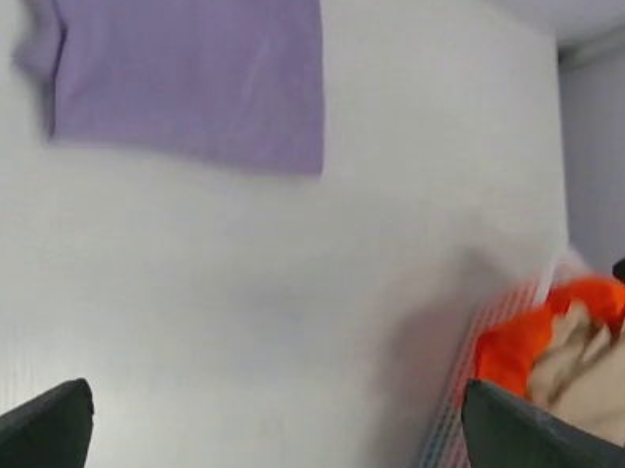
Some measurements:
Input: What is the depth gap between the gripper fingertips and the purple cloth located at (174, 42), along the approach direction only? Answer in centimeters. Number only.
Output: 37.5
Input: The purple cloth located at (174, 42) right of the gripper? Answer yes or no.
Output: no
